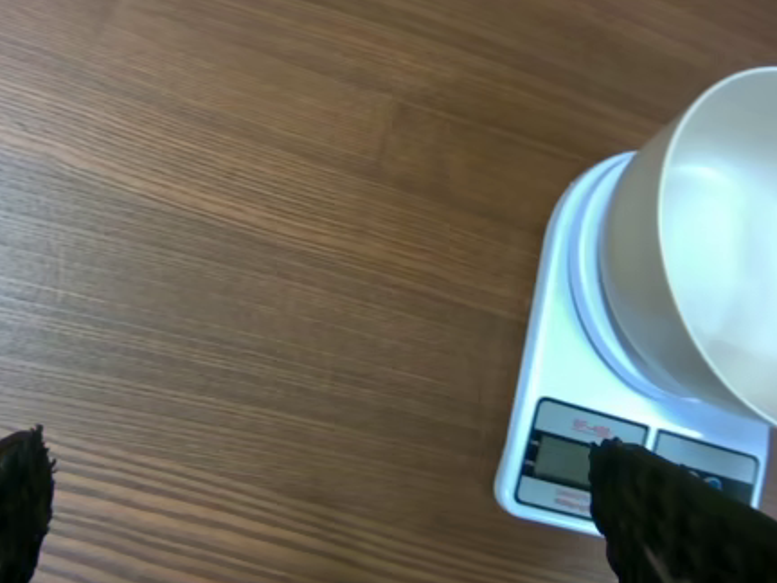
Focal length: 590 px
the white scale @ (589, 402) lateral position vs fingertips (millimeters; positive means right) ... +132
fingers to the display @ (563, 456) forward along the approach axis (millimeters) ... 153
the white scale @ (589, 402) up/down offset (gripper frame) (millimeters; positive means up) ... -126
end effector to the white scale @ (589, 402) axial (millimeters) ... 169
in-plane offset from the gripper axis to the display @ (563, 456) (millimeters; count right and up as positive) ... (+117, -148)
